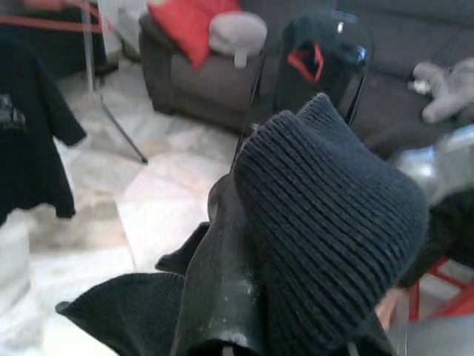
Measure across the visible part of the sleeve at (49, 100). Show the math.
Actual size ≈ 18.6 cm
Opposite edges: (35, 77), (75, 143)
Size in pixels = √((75 - 35)² + (143 - 77)²) = 77 px
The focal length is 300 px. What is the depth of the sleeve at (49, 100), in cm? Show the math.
Distance from the camera = focal length · actual size / size in pixels = 300 · 18.6 / 77 = 72.5 cm
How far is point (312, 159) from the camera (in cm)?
6.3
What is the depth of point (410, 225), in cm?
7.0
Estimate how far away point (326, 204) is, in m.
0.066
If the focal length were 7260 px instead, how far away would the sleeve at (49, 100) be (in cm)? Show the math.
Distance from the camera = focal length · actual size / size in pixels = 7260 · 18.6 / 77 = 1753.7 cm
